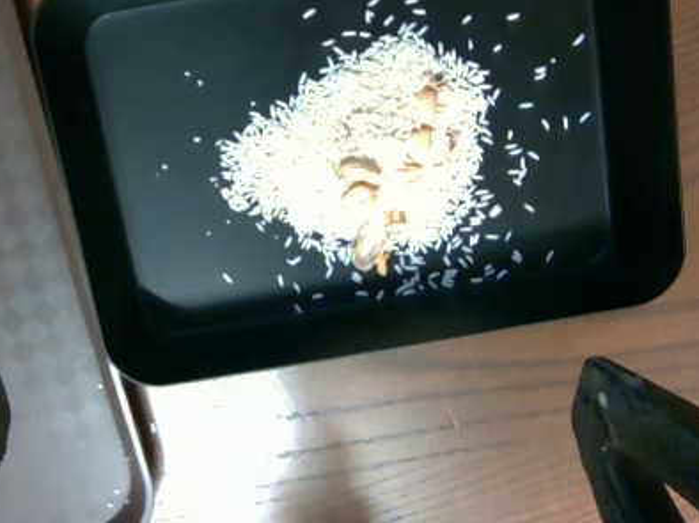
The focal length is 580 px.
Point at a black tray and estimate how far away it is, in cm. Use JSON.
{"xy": [196, 15], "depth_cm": 28.1}
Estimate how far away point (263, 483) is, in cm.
32.6
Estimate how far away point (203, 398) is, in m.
0.32
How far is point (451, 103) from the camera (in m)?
0.29
